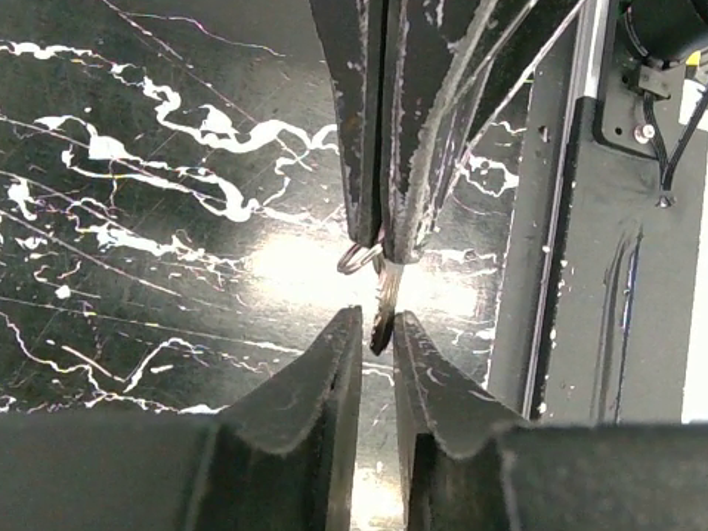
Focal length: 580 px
measured depth of pixel <654, 56>: 40.2 centimeters
pixel <76, 76>-pixel <482, 274> closer to camera: pixel <76, 76>
pixel <222, 320> depth value: 33.3 centimeters
Euclidean distance pixel <460, 407> to pixel <337, 181>: 28.2 centimeters
depth to pixel <337, 181>: 35.5 centimeters
pixel <460, 407> depth (from camera): 8.4 centimeters
pixel <525, 124> observed depth: 39.3 centimeters
